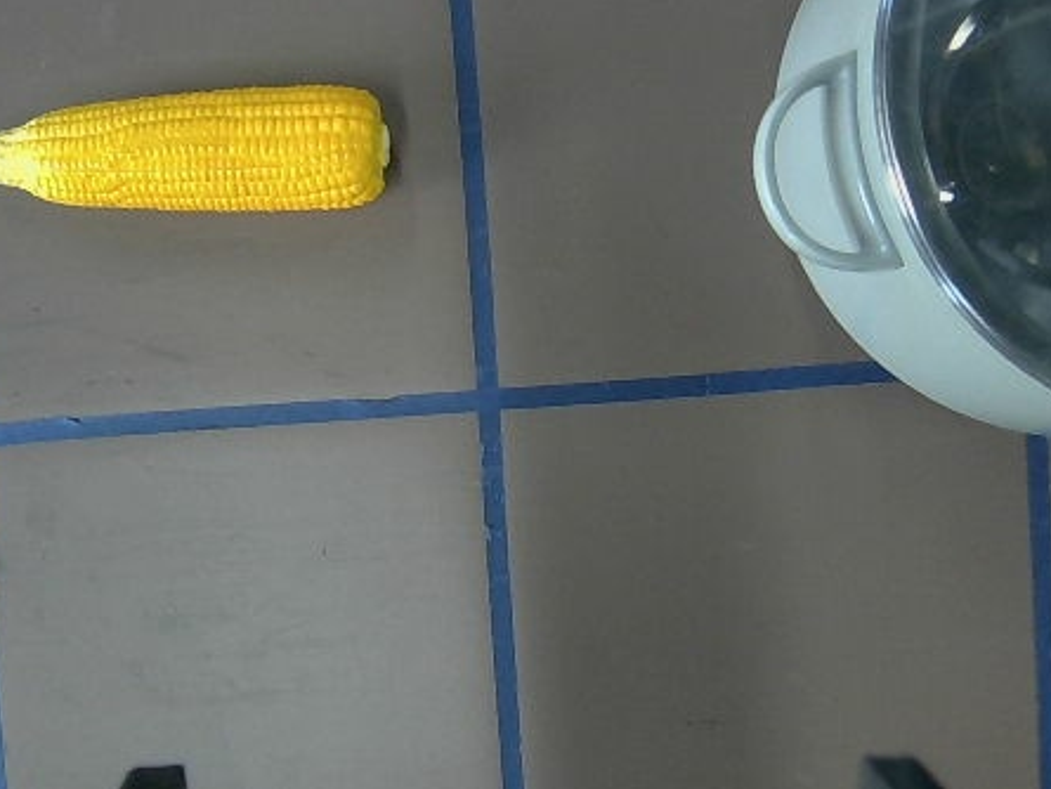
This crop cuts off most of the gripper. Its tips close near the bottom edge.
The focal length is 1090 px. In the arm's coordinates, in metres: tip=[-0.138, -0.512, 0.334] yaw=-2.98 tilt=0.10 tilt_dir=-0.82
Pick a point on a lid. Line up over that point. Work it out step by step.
Lid: at (1028, 22)
Going straight down, the gripper lands at: (497, 503)
Error right in the picture ≈ 0.208 m
Error up in the picture ≈ 0.192 m
Picture right, in the arm's axes = (cos(yaw), sin(yaw)) = (cos(-2.98), sin(-2.98)) = (-0.987, -0.161)
Picture up, in the arm's axes = (-sin(yaw), cos(yaw)) = (0.161, -0.987)
Move = error right × picture right + error up × picture up = 0.208 × (-0.987, -0.161) + 0.192 × (0.161, -0.987) = (-0.174, -0.223) m
Target = tip + move = (-0.138, -0.512) + (-0.174, -0.223) = (-0.312, -0.735) m
Length of the move = √((-0.174)² + (-0.223)²) = 0.283 m
Lined up already (within 0.02 m)? 0.283 ≥ 0.02, so no
